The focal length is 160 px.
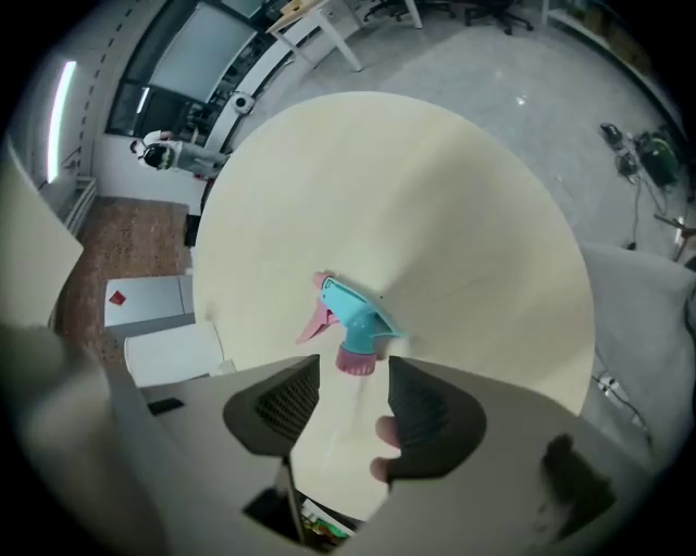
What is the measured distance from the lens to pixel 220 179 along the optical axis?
0.286m

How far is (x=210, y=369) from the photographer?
0.308 m
